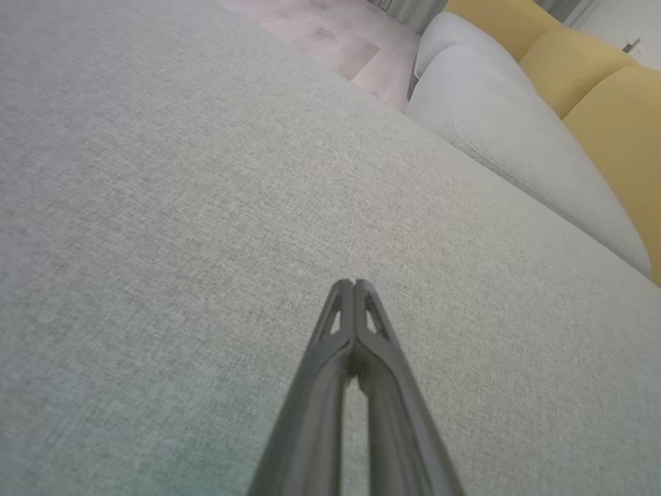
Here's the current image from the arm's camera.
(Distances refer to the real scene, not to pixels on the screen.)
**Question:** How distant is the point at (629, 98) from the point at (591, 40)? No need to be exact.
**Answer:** Approximately 77 centimetres.

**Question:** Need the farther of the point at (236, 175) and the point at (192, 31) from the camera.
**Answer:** The point at (192, 31).

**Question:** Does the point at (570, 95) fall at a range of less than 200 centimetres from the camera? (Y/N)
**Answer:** Y

